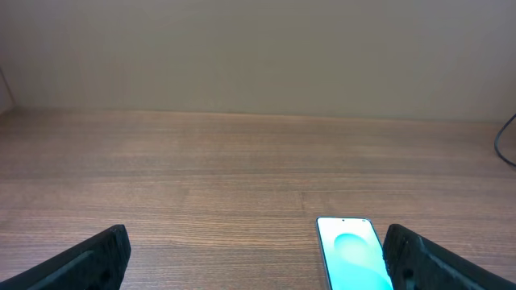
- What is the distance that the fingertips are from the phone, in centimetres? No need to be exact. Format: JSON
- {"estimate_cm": 22}
